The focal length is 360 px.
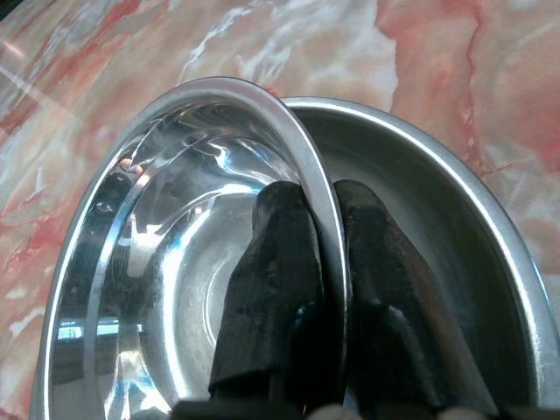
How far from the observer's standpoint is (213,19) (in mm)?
290

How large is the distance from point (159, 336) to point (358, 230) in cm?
12.4

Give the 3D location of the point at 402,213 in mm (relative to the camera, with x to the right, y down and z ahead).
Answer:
(47, 3, 132)

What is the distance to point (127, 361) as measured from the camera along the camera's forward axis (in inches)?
6.07

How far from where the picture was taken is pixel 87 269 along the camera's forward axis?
6.43 inches

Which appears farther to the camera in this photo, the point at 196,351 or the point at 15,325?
the point at 15,325

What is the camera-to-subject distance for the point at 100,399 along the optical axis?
144 millimetres

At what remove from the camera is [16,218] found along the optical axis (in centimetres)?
29.6

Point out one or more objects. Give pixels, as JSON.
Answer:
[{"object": "plate", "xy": [455, 245]}]

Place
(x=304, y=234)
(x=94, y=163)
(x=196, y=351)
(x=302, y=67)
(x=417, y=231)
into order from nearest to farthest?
(x=304, y=234) < (x=417, y=231) < (x=196, y=351) < (x=302, y=67) < (x=94, y=163)

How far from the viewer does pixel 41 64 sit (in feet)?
1.54

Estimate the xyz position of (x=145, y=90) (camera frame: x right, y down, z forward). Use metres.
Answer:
(-0.109, -0.095, 0.290)

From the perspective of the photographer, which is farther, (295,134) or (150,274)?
(150,274)

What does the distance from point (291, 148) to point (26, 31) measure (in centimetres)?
72.5

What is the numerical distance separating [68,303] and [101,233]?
0.110 feet

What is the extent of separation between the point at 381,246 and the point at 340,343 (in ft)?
0.06

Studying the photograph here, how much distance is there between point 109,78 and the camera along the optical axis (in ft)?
1.11

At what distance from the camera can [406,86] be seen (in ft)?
0.54
